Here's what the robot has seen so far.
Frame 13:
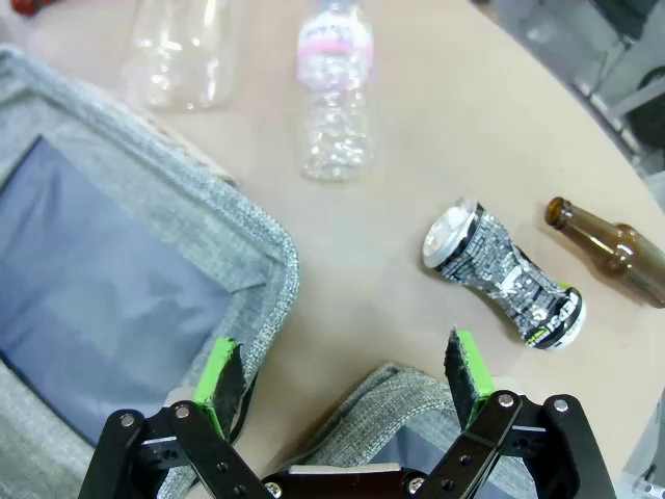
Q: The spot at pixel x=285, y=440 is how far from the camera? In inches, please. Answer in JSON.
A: {"result_in": 9.9}
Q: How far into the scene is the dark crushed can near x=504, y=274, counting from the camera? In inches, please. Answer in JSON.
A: {"result_in": 9.6}
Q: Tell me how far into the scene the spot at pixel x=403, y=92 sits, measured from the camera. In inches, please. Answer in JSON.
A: {"result_in": 11.5}
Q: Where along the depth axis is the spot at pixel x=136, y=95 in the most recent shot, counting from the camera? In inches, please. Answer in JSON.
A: {"result_in": 10.2}
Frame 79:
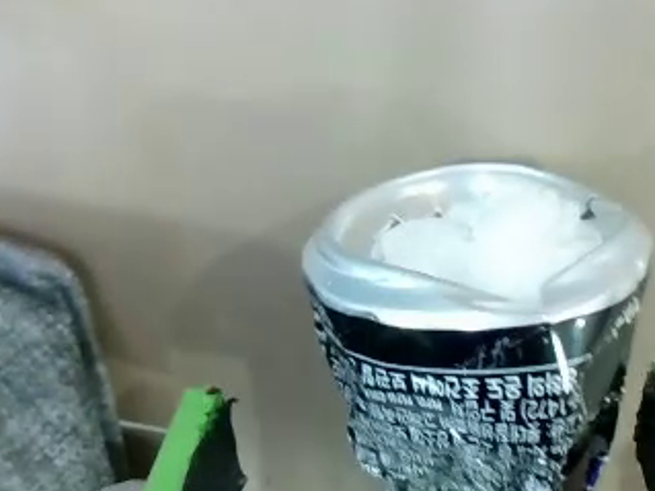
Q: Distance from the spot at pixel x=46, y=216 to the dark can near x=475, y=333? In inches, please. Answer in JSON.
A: {"result_in": 4.7}
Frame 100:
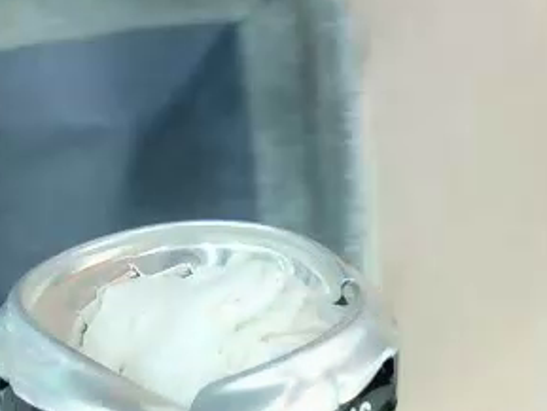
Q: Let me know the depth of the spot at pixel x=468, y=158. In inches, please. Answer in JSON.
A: {"result_in": 14.0}
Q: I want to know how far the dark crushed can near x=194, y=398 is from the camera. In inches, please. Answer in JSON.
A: {"result_in": 3.7}
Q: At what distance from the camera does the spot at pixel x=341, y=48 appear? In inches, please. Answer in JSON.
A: {"result_in": 9.1}
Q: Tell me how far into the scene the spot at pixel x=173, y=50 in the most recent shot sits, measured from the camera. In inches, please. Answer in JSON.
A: {"result_in": 11.8}
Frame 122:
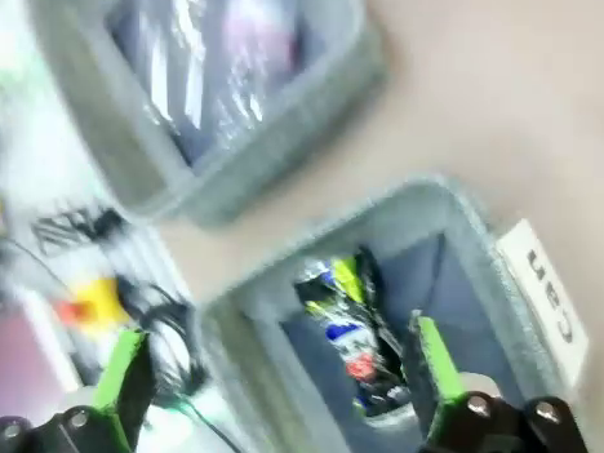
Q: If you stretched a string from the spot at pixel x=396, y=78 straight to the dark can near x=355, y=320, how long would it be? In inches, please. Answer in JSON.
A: {"result_in": 7.5}
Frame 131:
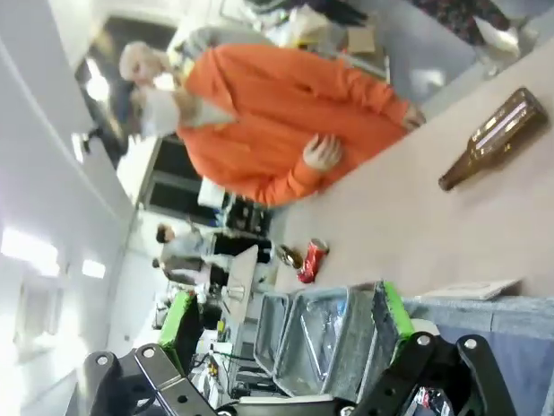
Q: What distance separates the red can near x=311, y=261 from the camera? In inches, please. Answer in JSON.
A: {"result_in": 34.3}
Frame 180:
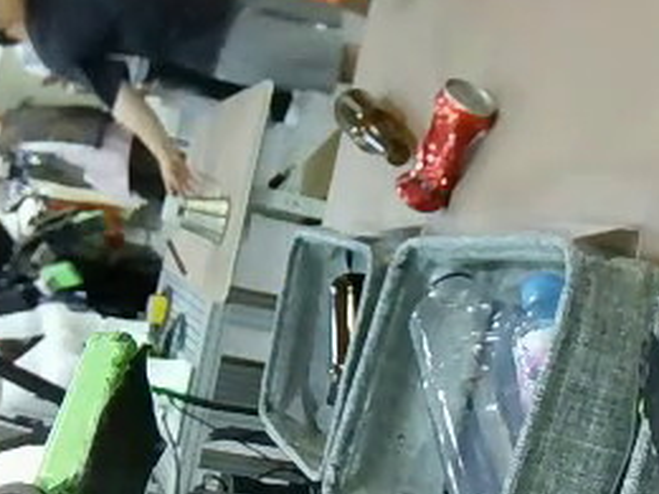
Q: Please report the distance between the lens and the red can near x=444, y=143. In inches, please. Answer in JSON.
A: {"result_in": 32.6}
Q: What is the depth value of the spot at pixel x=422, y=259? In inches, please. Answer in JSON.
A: {"result_in": 29.2}
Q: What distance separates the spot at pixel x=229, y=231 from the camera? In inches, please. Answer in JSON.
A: {"result_in": 91.9}
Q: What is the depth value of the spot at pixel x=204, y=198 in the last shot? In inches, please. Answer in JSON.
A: {"result_in": 97.4}
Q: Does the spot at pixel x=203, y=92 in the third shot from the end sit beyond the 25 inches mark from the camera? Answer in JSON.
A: {"result": false}
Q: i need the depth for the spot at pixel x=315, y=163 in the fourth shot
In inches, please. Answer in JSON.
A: {"result_in": 15.4}
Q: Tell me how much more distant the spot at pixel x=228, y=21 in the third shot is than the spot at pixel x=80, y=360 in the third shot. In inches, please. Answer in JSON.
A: {"result_in": 7.8}
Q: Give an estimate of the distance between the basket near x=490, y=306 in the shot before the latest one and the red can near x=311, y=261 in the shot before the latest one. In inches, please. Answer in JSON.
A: {"result_in": 24.6}
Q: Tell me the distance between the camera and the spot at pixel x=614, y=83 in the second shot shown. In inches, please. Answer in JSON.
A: {"result_in": 5.3}
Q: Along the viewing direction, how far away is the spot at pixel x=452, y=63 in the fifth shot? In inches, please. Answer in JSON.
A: {"result_in": 64.3}
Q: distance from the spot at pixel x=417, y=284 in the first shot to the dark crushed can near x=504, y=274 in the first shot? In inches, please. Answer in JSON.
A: {"result_in": 2.6}
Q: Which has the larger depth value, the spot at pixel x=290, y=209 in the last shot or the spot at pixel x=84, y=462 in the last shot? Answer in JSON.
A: {"result": "spot at pixel x=290, y=209 in the last shot"}
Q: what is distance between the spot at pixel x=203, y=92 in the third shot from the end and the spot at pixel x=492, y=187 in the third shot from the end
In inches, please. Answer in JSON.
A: {"result_in": 10.4}
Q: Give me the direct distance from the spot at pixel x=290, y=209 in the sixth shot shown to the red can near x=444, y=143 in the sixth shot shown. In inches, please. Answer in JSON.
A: {"result_in": 69.4}
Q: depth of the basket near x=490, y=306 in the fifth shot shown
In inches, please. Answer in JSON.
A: {"result_in": 10.1}
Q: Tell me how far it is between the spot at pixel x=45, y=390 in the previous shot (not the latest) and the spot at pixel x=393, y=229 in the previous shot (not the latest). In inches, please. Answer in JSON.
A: {"result_in": 149.3}
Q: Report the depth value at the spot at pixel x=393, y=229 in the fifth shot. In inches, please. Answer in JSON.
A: {"result_in": 23.6}
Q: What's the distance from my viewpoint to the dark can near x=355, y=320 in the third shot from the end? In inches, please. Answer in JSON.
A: {"result_in": 13.0}
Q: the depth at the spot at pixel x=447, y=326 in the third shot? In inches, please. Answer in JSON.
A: {"result_in": 15.9}
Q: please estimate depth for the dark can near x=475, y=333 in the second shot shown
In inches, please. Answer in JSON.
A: {"result_in": 4.1}
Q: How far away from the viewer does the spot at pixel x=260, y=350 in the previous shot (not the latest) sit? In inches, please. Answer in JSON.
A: {"result_in": 39.7}
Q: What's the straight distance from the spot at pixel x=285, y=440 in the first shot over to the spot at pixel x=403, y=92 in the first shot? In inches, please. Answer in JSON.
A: {"result_in": 11.4}
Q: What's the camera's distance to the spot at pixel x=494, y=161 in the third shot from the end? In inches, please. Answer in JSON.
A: {"result_in": 13.1}
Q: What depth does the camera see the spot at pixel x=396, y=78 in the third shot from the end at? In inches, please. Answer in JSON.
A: {"result_in": 14.1}
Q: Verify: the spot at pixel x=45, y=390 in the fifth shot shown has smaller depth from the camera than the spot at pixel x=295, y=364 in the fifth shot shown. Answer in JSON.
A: {"result": false}
